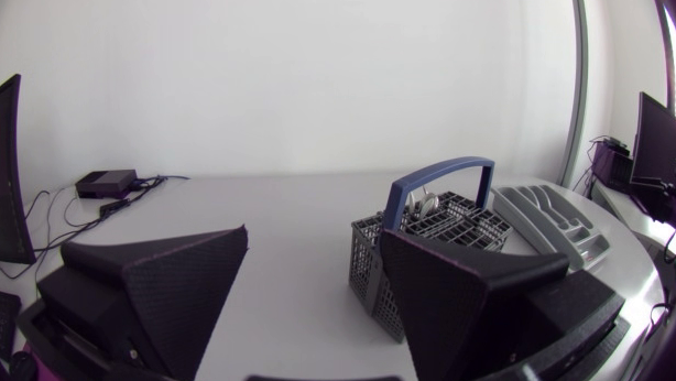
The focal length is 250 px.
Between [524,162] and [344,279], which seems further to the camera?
[524,162]

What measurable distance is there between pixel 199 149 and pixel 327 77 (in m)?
0.455

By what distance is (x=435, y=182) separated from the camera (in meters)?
0.766

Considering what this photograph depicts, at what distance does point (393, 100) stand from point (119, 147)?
37.97 inches

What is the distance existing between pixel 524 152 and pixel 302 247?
109.3cm

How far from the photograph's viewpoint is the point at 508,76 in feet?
2.460

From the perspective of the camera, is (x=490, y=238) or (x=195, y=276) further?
(x=490, y=238)

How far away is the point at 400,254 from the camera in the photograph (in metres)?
0.085

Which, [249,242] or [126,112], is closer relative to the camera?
[249,242]

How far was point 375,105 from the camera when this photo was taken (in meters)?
0.730

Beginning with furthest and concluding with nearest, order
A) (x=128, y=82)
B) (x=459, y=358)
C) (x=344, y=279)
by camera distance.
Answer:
(x=128, y=82) → (x=344, y=279) → (x=459, y=358)

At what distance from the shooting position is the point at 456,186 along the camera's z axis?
742mm

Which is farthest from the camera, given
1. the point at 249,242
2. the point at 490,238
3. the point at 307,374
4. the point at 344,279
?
the point at 249,242

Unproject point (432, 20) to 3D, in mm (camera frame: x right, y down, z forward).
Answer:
(314, -535, 624)

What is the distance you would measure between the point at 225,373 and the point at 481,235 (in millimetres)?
380

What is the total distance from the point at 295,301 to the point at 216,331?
0.129 m

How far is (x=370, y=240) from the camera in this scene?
12.01 inches

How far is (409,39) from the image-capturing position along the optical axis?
0.647 meters

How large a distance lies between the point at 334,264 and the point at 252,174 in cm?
46.4

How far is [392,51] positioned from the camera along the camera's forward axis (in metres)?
0.659

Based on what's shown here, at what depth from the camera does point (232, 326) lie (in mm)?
291

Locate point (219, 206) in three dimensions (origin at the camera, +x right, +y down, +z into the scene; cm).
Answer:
(-29.7, 4.5, 58.1)

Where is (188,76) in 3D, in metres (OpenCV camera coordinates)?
(-0.439, -0.330, 0.585)
